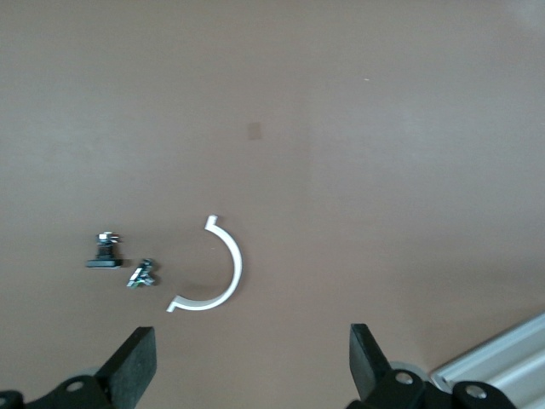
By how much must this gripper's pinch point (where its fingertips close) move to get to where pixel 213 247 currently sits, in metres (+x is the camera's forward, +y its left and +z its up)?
(0.438, 0.102, -0.009)

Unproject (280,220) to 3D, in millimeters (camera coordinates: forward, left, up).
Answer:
(596, -10, -22)

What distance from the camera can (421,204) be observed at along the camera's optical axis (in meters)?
0.591

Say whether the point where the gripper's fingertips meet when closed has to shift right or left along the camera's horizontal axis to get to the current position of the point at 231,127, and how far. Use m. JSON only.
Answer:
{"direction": "left", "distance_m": 0.067}

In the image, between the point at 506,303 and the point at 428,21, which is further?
the point at 506,303

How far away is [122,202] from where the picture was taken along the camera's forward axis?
595 mm

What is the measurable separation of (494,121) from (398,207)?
0.730 ft

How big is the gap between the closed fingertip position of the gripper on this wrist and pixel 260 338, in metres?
0.492

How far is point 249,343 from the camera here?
0.621 metres

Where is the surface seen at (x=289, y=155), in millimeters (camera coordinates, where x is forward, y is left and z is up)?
(584, -26, 93)

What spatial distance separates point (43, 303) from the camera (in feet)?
2.022

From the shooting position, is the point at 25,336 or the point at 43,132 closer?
the point at 43,132

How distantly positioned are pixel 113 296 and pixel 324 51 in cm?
58.4

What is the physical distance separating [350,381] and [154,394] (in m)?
0.379

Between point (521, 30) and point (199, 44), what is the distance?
1.801 feet

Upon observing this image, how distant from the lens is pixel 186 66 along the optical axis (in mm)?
568

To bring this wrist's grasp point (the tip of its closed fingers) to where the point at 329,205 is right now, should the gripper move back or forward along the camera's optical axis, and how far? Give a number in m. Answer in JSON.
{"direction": "forward", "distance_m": 0.428}

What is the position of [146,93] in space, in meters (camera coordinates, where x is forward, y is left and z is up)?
(0.574, 0.226, 0.201)

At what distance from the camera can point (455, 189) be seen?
1.928ft

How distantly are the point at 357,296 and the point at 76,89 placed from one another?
62.5 cm

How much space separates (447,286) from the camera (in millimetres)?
607

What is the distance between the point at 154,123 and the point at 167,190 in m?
0.120

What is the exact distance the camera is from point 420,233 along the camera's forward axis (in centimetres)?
59.7

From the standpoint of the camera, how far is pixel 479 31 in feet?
1.832
